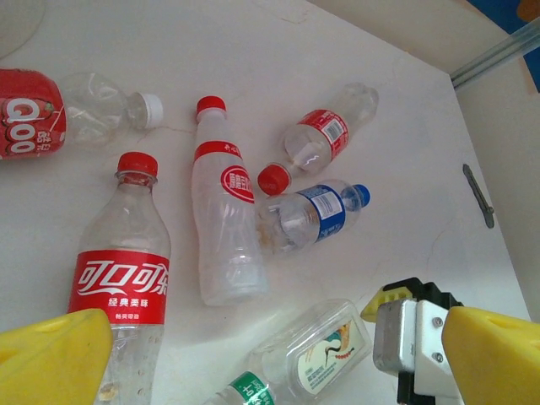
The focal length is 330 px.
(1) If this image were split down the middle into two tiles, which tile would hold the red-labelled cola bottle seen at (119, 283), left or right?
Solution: Left
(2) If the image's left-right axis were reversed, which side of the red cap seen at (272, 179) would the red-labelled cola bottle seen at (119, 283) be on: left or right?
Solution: Right
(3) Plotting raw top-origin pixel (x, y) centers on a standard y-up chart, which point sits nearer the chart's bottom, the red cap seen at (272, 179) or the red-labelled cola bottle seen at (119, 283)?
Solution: The red cap
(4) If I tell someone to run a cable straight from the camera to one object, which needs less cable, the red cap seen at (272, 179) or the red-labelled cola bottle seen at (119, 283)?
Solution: The red-labelled cola bottle
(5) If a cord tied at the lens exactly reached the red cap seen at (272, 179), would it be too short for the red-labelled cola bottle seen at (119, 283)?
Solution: No
